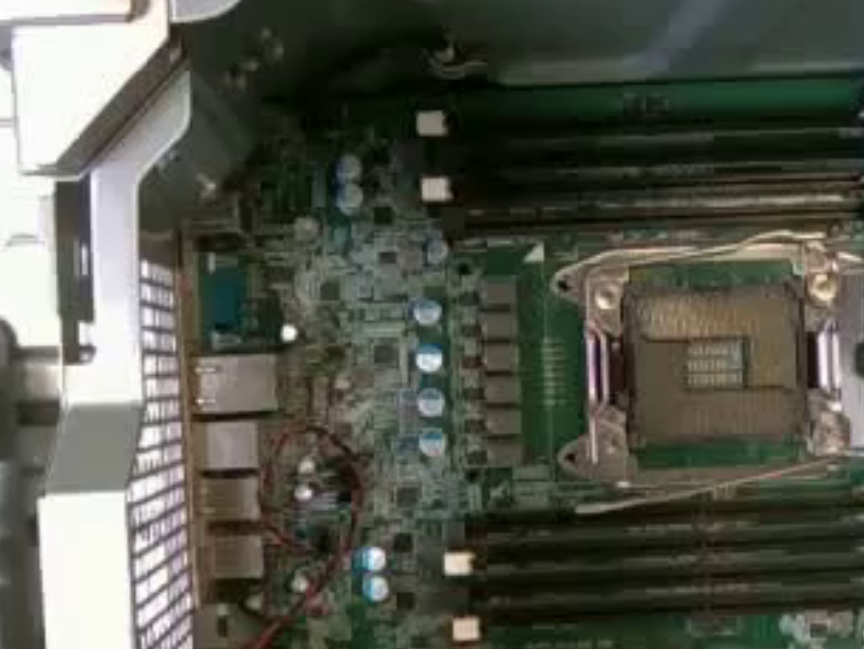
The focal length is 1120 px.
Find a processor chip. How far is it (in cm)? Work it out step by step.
Position in the image: (715, 358)
Edge pixels: (628, 366), (804, 359)
Apparent size = √((804 − 628)² + (366 − 359)²) = 176 px
Physical size ≈ 5.6 cm
Depth = focal length × physical size / apparent size = 1120 × 5.6 / 176 = 35.6 cm
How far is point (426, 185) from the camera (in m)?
0.339
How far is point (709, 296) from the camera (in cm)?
35.7
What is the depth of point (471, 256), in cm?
35.7
